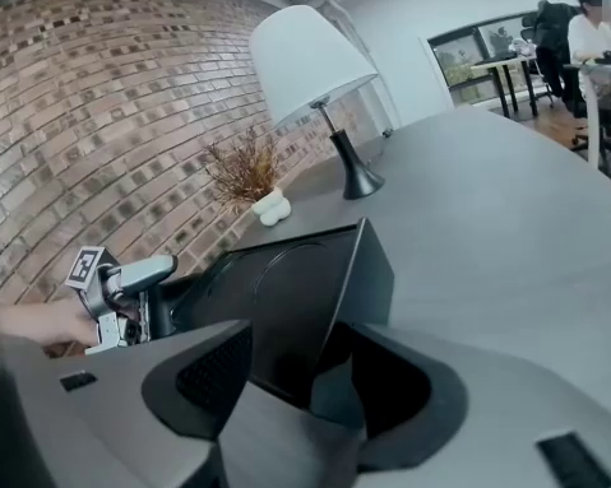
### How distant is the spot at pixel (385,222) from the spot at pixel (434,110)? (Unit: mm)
around 3377 mm

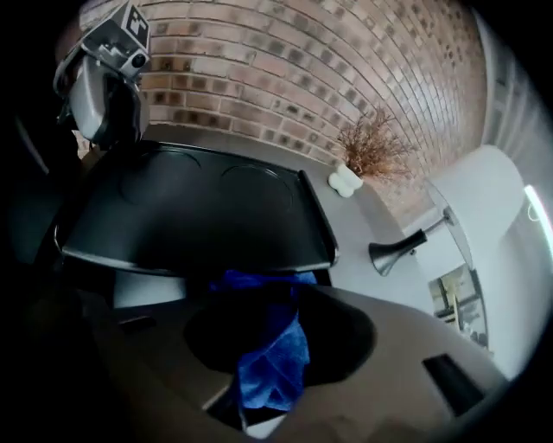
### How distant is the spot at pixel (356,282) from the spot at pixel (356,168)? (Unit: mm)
around 304 mm

